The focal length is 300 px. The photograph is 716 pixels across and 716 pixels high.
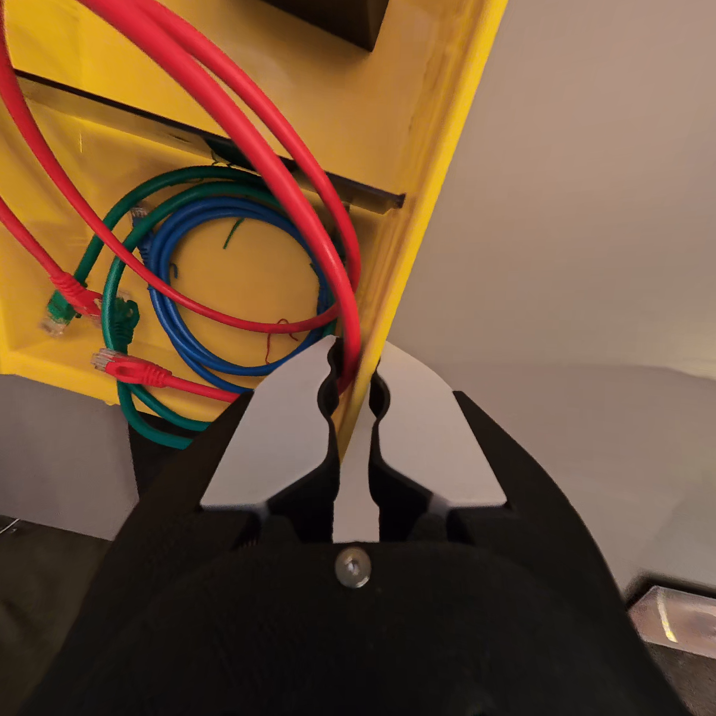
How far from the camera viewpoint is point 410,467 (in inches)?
2.81

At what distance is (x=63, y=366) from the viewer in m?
0.18

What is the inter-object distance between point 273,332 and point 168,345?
84 mm

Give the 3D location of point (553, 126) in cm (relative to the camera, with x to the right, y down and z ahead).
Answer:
(10.4, -12.3, 16.0)

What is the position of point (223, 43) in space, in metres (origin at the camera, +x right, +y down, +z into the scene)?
(-0.069, -0.162, 0.154)

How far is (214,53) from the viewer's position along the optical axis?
0.271ft

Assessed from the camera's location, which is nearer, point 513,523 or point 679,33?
point 513,523

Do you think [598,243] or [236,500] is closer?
[236,500]

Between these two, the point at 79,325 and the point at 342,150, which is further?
the point at 79,325

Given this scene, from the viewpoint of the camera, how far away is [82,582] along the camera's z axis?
367mm

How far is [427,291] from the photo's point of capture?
194 millimetres

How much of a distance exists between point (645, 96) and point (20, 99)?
0.28 m

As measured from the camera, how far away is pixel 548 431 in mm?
220

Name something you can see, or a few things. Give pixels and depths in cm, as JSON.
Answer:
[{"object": "dark divider", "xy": [194, 135], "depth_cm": 12.4}, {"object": "bin", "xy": [407, 232], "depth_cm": 9.8}]

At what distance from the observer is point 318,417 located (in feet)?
0.28

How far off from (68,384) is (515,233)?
28.5 cm

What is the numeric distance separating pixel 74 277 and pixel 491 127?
247mm

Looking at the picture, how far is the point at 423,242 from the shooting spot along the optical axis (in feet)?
0.60
